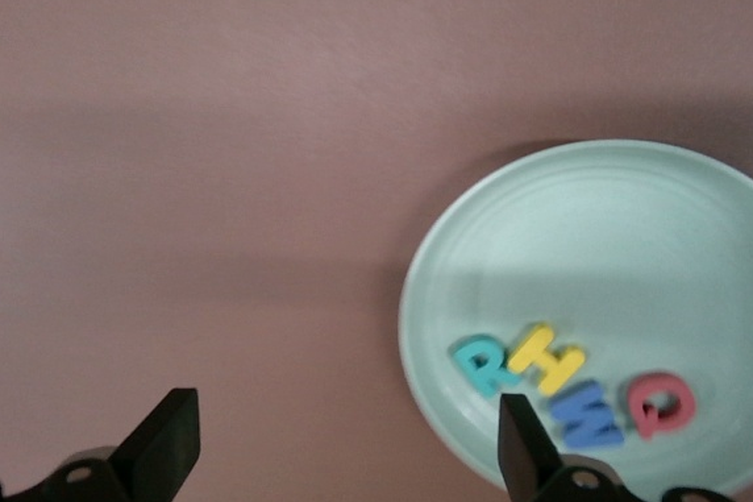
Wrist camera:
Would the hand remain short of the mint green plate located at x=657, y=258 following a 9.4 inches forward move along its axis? no
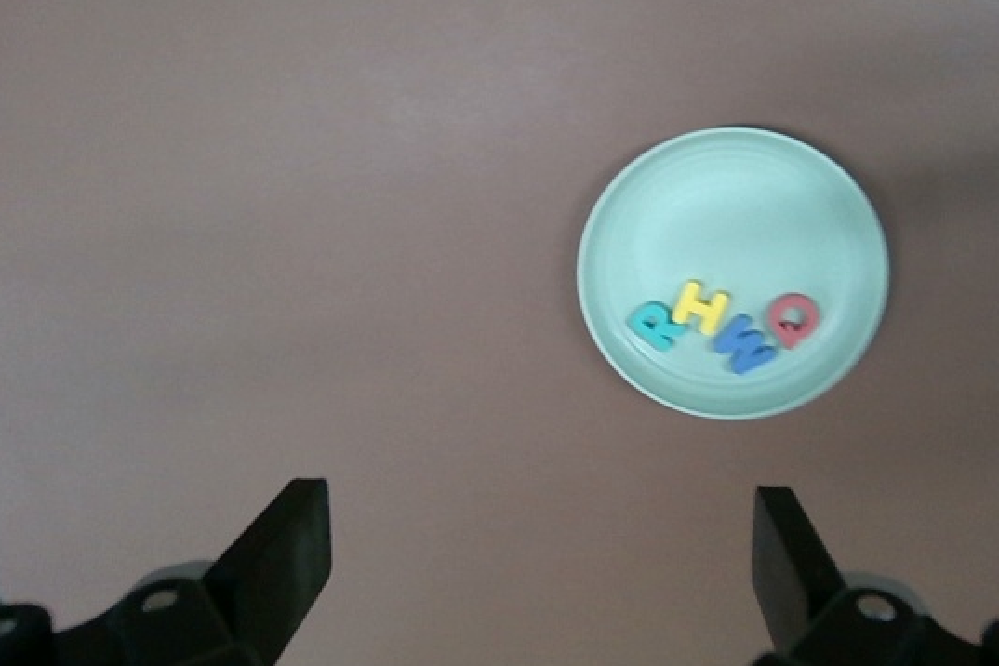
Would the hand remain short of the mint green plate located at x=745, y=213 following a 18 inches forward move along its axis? no
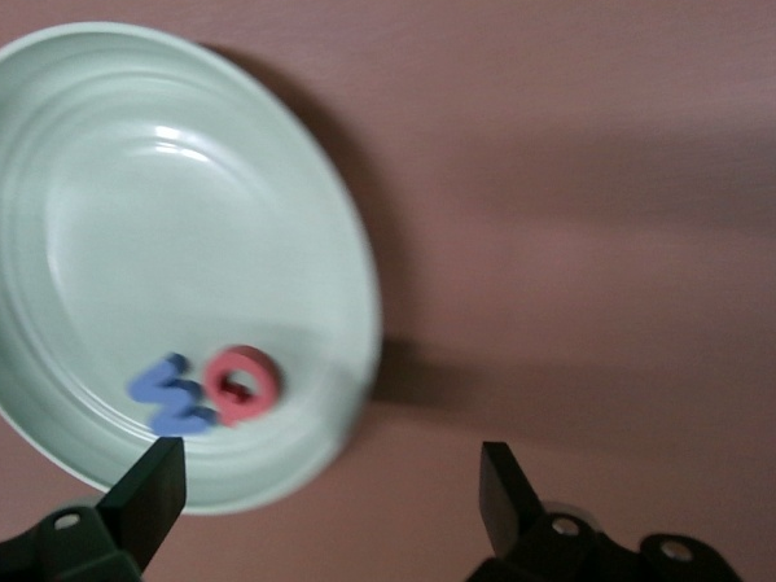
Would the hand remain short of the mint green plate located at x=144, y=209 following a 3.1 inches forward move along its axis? no
